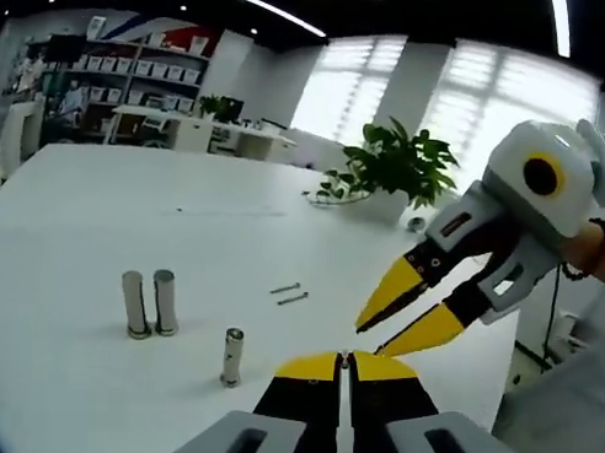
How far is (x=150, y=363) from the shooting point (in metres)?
0.18

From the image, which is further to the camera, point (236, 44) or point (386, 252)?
point (236, 44)

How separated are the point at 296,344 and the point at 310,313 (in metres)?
0.06

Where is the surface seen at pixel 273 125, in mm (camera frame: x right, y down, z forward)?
(-488, -1584, 3878)

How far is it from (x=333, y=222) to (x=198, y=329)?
0.51 metres

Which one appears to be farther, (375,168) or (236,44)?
(236,44)

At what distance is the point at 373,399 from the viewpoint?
0.07 meters

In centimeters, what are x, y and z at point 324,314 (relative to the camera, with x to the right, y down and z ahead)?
(2.6, 11.4, 32.1)

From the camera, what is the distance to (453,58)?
2.15 m

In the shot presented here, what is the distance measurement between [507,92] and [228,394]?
2.96 m

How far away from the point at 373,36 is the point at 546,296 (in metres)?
4.09

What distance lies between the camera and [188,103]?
442.2 cm

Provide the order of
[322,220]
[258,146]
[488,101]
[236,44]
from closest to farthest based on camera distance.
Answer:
1. [322,220]
2. [488,101]
3. [258,146]
4. [236,44]

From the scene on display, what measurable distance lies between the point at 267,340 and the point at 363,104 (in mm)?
3562

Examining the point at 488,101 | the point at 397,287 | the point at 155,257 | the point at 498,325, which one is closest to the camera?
the point at 397,287

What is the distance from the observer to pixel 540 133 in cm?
8.5

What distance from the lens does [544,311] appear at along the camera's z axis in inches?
54.65

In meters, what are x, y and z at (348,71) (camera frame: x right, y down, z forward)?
(0.629, -2.412, 3.472)

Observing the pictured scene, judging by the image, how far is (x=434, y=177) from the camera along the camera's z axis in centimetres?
75.6

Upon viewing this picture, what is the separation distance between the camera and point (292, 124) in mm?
4408

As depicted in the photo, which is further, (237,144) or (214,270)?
(237,144)

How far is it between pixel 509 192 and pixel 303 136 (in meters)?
4.18

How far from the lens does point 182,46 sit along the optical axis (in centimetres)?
385.3
